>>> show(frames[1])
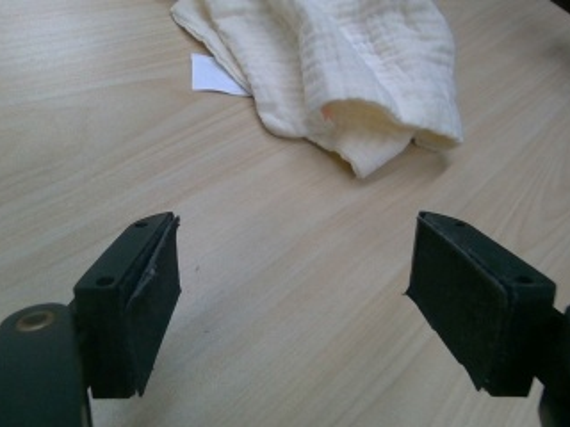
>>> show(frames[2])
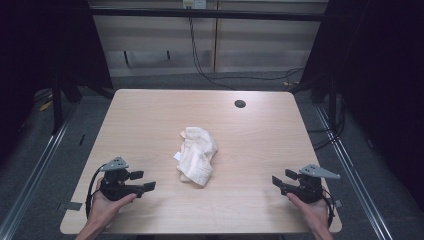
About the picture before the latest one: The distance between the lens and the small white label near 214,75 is 21.3 centimetres.
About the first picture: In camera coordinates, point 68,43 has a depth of 18.8 centimetres.
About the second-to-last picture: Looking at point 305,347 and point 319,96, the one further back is point 319,96.
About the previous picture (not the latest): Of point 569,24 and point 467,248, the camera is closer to point 467,248.
